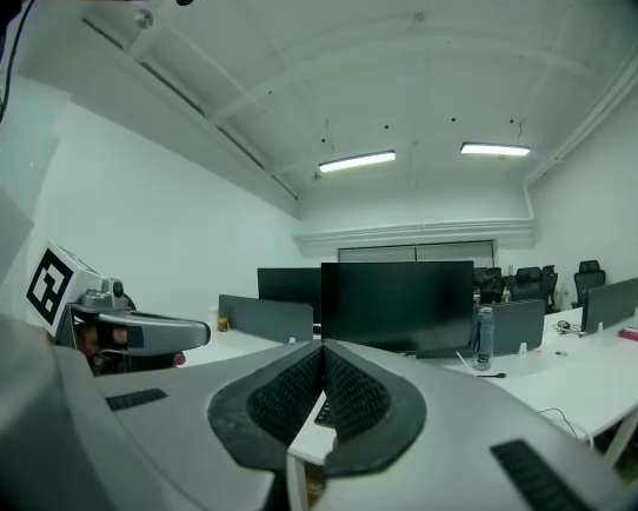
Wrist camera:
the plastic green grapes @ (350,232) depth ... Not in the image.
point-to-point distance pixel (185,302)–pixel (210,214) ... 1.15 metres.
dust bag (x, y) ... Can't see any dust bag.
